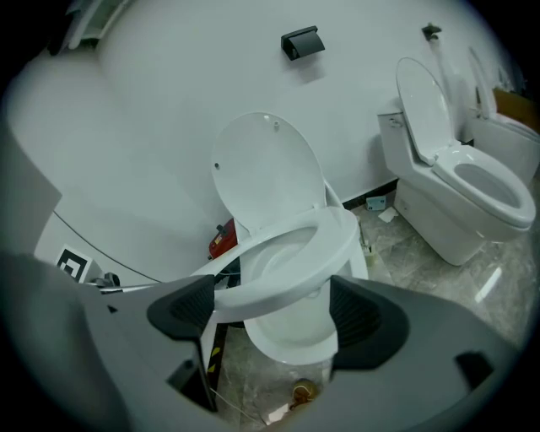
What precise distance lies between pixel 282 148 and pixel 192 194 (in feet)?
2.648

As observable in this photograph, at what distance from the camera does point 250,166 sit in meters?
0.419

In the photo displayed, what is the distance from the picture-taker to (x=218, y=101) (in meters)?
0.518

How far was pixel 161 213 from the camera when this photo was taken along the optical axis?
662mm

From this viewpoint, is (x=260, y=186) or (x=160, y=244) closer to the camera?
(x=260, y=186)

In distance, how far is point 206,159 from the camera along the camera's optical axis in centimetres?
72.1

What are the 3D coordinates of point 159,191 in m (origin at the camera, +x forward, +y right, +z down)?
(0.685, -0.721, -0.153)

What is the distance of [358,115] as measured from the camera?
0.495 meters

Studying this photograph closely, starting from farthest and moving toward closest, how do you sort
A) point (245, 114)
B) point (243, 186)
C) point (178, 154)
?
1. point (178, 154)
2. point (243, 186)
3. point (245, 114)

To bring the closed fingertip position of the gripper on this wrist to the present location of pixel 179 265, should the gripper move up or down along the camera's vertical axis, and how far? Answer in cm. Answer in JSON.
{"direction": "down", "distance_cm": 25.3}

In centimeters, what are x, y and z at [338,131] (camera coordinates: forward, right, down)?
(56.8, 39.0, -45.9)

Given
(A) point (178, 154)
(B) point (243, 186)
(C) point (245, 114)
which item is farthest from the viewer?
(A) point (178, 154)

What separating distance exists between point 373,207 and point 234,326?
117.9 centimetres

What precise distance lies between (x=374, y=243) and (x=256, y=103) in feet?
3.294

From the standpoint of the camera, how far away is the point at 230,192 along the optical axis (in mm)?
468

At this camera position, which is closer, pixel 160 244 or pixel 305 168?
pixel 305 168

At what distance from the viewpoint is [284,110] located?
0.540 m

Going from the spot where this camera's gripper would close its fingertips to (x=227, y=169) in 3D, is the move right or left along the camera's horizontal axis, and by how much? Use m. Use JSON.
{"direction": "left", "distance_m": 0.139}

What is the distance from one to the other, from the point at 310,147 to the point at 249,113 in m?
0.217

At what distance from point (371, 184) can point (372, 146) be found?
26.4 centimetres

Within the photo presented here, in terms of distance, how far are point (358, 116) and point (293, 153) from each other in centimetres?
55.9

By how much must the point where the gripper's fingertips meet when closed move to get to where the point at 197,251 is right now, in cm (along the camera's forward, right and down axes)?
(70.8, -48.7, 20.3)

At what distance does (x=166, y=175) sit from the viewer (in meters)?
0.769

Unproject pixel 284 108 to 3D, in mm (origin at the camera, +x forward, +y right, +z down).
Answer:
(532, 88, -544)

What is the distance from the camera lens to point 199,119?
0.574m

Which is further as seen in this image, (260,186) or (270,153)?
(260,186)

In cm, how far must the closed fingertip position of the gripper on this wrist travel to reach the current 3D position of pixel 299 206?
36.1
